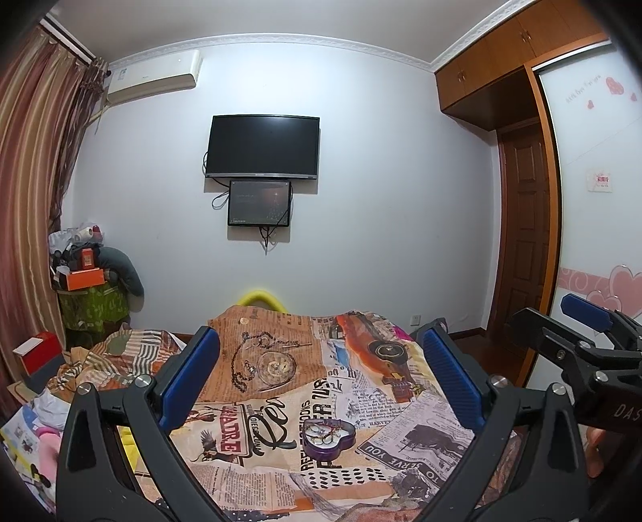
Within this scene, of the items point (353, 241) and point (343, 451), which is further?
point (353, 241)

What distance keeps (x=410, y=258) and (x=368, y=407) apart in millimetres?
1473

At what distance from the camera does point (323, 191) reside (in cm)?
160.8

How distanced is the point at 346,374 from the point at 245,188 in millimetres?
1237

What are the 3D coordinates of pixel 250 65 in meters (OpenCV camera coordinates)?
(-0.532, -1.460, 1.378)

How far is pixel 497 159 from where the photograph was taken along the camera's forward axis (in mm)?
1770

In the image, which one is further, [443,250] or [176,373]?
[443,250]

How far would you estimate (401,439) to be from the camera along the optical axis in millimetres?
358

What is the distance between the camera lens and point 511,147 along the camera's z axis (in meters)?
1.57

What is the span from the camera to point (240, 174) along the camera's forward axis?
1.42m

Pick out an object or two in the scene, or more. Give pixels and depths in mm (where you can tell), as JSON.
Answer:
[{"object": "purple heart-shaped tin", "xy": [328, 437], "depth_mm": 356}, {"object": "newspaper-print cloth", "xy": [281, 474]}, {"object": "red box", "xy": [38, 351]}, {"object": "smaller screen", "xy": [260, 203], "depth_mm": 1472}, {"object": "wall TV", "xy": [263, 147], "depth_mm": 1424}]

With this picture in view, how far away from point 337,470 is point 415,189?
1.82 meters

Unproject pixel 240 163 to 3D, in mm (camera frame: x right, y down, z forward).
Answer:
(-505, -600, 1409)

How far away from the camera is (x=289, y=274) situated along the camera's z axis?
1641 millimetres

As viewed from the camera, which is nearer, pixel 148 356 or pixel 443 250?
pixel 148 356

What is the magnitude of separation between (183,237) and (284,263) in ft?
2.38

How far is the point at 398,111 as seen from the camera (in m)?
1.62

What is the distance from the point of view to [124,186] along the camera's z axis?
1.32 meters
